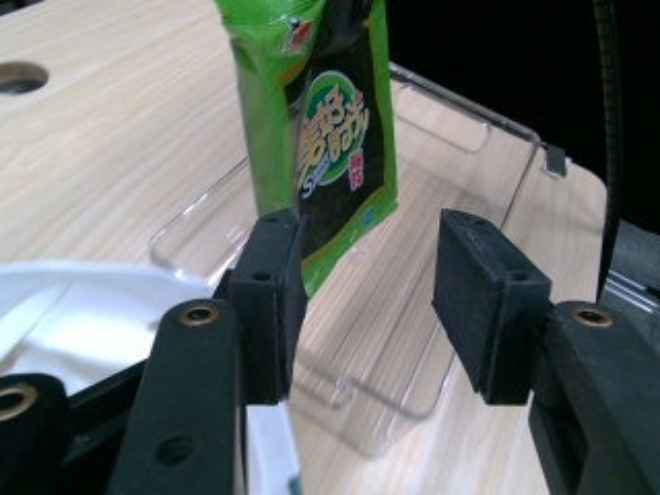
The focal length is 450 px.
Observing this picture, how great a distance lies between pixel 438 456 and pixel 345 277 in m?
0.131

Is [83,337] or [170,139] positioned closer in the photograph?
[83,337]

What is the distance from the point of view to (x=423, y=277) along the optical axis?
1.110 feet

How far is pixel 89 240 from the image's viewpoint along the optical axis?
0.305 metres

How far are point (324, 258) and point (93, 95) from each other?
0.966 ft

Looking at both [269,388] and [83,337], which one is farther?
[83,337]

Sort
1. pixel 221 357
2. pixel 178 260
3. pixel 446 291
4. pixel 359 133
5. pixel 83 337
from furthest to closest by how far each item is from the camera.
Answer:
pixel 178 260 → pixel 359 133 → pixel 83 337 → pixel 446 291 → pixel 221 357

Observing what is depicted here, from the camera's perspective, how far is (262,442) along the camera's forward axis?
7.05 inches

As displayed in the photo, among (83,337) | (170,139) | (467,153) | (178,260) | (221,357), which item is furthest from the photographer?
(467,153)

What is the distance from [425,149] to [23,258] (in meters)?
0.338

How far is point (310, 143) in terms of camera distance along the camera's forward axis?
0.641 ft

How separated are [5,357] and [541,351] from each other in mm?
215

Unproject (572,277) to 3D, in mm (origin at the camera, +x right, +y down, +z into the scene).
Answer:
(204, 25, 370)

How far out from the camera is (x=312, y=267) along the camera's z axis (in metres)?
0.222

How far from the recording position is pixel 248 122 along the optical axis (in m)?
0.166

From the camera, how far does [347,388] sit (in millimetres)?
275

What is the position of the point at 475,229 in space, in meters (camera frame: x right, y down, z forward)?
(0.032, -0.004, 0.098)

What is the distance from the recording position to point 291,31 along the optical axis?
0.510 ft

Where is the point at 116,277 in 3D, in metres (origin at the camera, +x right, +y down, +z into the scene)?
(-0.087, 0.012, 0.184)

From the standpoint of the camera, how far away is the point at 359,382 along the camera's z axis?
279mm

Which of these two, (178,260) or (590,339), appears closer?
(590,339)

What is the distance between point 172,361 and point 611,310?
7.1cm

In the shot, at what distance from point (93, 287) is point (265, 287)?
14.9 cm
